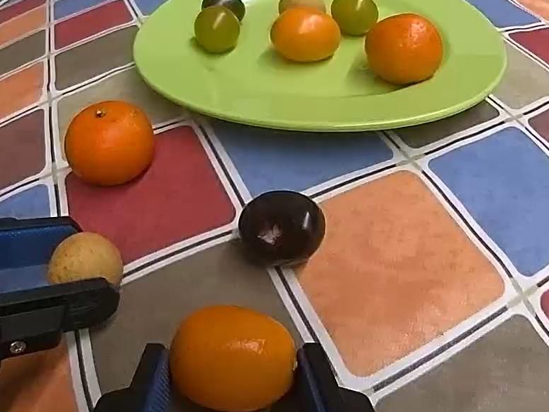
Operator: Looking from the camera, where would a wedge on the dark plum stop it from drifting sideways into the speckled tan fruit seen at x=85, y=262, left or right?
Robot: left
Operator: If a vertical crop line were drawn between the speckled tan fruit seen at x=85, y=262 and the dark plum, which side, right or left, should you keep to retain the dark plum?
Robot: right
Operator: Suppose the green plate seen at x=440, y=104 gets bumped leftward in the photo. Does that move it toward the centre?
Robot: yes
